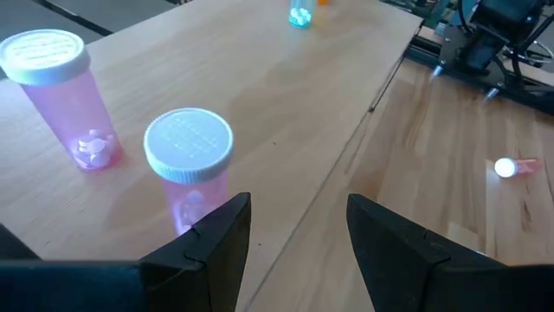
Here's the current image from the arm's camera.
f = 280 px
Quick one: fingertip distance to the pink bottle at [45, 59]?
10.7 centimetres
